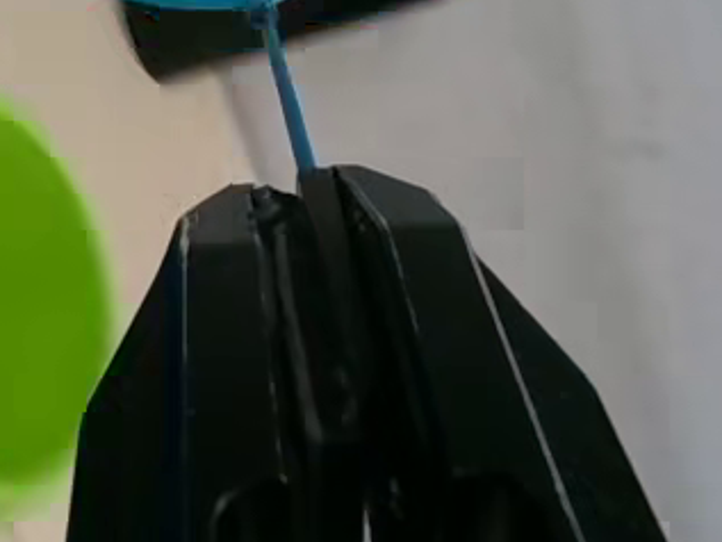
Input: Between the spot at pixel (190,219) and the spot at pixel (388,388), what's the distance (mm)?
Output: ~23 mm
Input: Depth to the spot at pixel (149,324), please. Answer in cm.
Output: ~6.8 cm
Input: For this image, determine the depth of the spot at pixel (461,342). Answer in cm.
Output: ~6.7 cm
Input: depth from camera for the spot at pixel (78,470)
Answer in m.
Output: ~0.061 m
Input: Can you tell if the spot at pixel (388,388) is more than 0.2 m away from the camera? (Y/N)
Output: N
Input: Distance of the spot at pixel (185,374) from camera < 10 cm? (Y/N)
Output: Y
